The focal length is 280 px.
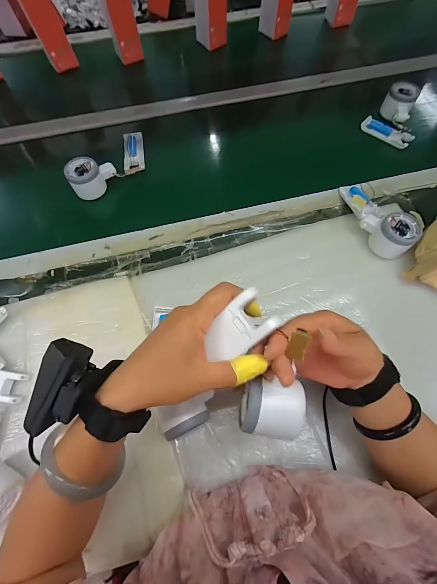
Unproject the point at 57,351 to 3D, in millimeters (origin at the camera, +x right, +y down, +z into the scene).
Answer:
(-125, 46, 214)

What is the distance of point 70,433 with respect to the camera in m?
0.237

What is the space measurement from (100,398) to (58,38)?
840 mm

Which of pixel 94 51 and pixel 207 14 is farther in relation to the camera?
pixel 94 51

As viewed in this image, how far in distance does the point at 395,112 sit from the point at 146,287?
0.625m

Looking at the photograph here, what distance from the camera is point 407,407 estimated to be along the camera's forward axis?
28.9 centimetres

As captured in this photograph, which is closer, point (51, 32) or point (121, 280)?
point (121, 280)

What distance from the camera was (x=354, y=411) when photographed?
31.4cm

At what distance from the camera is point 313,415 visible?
0.367 metres

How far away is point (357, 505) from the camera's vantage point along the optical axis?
0.809ft

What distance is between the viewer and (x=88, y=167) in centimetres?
49.3

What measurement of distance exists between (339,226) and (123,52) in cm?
68.0

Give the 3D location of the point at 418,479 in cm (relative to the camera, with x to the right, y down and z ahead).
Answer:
(21.3, 19.9, 29.3)

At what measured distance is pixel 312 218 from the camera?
1.603 feet

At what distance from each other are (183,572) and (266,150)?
808mm

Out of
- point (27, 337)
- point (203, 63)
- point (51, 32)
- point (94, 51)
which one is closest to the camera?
point (27, 337)

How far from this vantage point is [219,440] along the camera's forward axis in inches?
14.18

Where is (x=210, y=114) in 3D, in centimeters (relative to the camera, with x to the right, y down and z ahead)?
(-2.2, -49.5, 76.7)

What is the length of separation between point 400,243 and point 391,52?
3.479ft

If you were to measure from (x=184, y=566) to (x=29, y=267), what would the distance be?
0.454 m

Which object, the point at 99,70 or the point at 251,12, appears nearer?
the point at 251,12

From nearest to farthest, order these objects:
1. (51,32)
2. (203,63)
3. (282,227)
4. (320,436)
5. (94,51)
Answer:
(320,436) → (282,227) → (51,32) → (203,63) → (94,51)

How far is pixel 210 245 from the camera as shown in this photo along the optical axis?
0.480 meters
